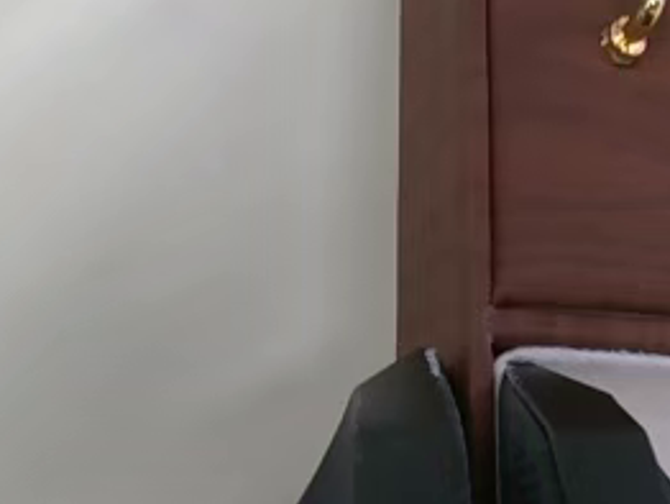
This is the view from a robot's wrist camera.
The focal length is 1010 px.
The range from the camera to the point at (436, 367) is 0.094 metres.
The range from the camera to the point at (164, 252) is 0.133 metres.
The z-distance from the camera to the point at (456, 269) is 0.102 metres.
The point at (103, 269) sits 0.132 metres from the camera.
